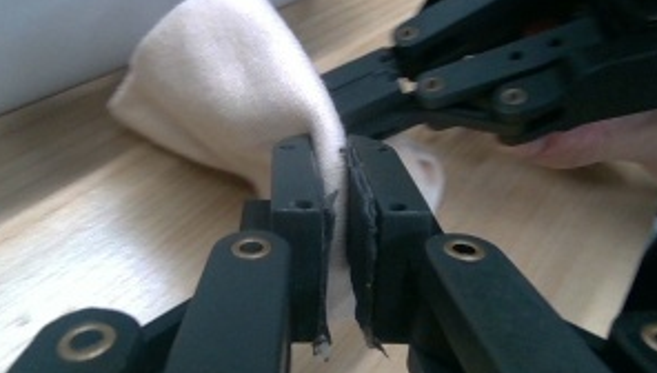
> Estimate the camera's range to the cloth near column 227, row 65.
0.109 metres.
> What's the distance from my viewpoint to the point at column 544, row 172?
0.223 metres.
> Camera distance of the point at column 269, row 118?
0.108 metres.
